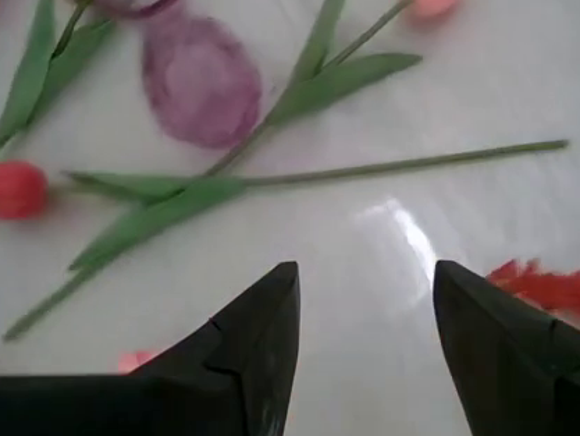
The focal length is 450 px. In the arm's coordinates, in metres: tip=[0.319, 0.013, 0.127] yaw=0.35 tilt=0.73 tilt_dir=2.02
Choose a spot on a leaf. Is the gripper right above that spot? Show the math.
Leaf: at (344, 78)
Spot straight below the gripper: (368, 330)
Gap right in the picture ≈ -0.009 m
Gap up in the picture ≈ 0.142 m
Picture right, in the arm's axes = (cos(yaw), sin(yaw)) = (cos(0.35), sin(0.35)) = (0.939, 0.343)
Picture up, in the arm's axes = (-sin(yaw), cos(yaw)) = (-0.343, 0.939)
Move = gap right × picture right + gap up × picture up = -0.009 × (0.939, 0.343) + 0.142 × (-0.343, 0.939) = (-0.057, 0.130) m
Goal = tip + move = (0.319, 0.013) + (-0.057, 0.130) = (0.262, 0.143) m
Length of the move = √((-0.057)² + 0.130²) = 0.142 m
Lined up (within 0.02 m)? 0.142 ≥ 0.02, so no
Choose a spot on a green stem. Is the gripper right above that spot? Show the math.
Green stem: at (404, 3)
Spot straight below the gripper: (368, 330)
Gap right in the picture ≈ 0.028 m
Gap up in the picture ≈ 0.188 m
Picture right, in the arm's axes = (cos(yaw), sin(yaw)) = (cos(0.35), sin(0.35)) = (0.939, 0.343)
Picture up, in the arm's axes = (-sin(yaw), cos(yaw)) = (-0.343, 0.939)
Move = gap right × picture right + gap up × picture up = 0.028 × (0.939, 0.343) + 0.188 × (-0.343, 0.939) = (-0.038, 0.186) m
Goal = tip + move = (0.319, 0.013) + (-0.038, 0.186) = (0.281, 0.199) m
Length of the move = √((-0.038)² + 0.186²) = 0.190 m
Lined up (within 0.02 m)? 0.190 ≥ 0.02, so no
